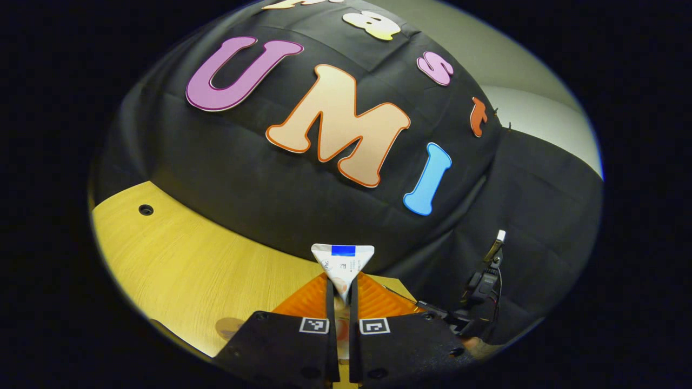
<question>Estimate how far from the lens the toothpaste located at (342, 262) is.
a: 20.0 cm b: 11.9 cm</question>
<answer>b</answer>
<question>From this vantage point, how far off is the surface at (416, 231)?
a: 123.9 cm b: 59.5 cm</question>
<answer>b</answer>
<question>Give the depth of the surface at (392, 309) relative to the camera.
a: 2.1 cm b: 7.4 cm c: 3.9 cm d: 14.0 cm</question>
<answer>b</answer>
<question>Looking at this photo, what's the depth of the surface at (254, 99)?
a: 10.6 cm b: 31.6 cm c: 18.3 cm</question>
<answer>b</answer>
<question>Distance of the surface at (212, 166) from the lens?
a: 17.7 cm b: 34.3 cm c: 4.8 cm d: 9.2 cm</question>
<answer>b</answer>
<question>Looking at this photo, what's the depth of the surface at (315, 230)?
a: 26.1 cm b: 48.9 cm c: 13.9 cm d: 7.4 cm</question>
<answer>b</answer>
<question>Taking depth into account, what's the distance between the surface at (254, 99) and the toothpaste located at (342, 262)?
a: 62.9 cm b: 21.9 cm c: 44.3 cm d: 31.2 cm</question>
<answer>c</answer>
